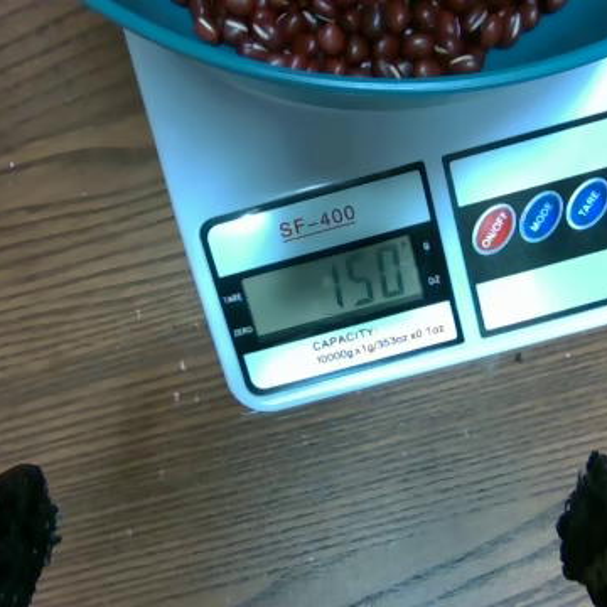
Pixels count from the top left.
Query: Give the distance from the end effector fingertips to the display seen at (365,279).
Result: Estimated at 82 mm.
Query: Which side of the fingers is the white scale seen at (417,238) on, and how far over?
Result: Close to 29 mm to the right.
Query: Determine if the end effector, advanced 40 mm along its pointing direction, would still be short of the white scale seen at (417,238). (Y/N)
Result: Y.
